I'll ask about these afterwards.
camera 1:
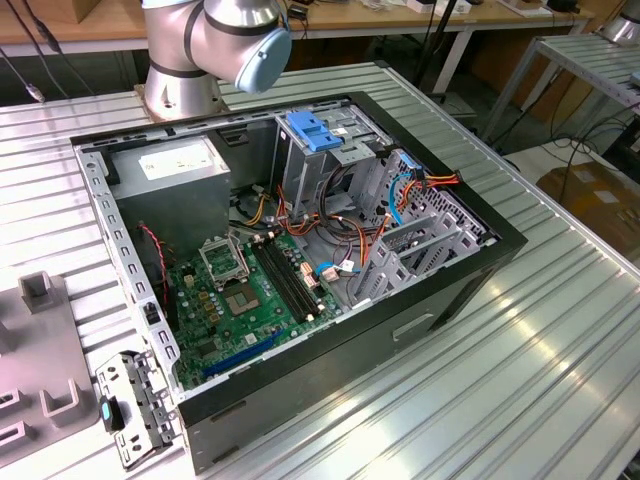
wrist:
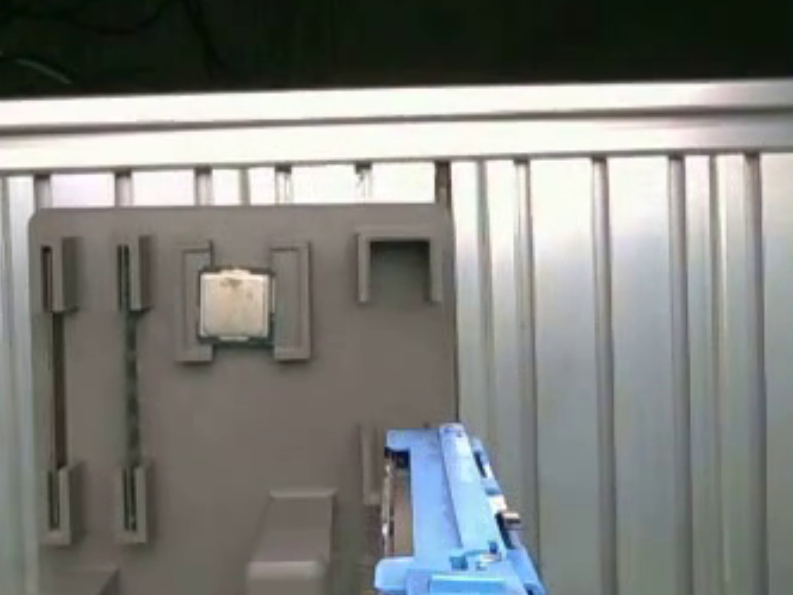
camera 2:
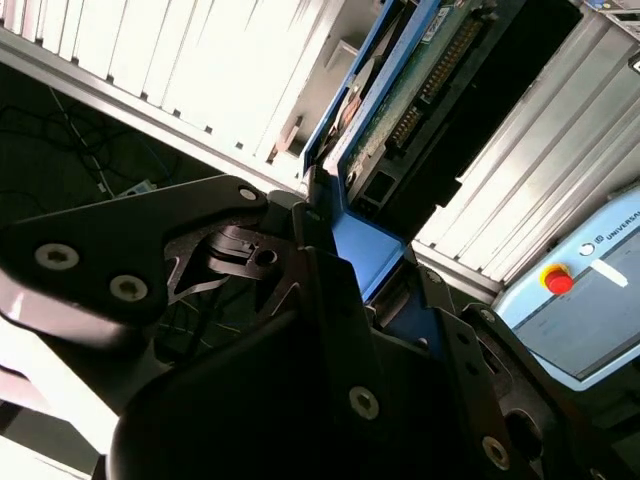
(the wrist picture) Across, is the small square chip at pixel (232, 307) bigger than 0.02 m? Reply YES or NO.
YES.
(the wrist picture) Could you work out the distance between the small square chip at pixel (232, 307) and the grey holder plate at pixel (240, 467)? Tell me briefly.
approx 0.081 m
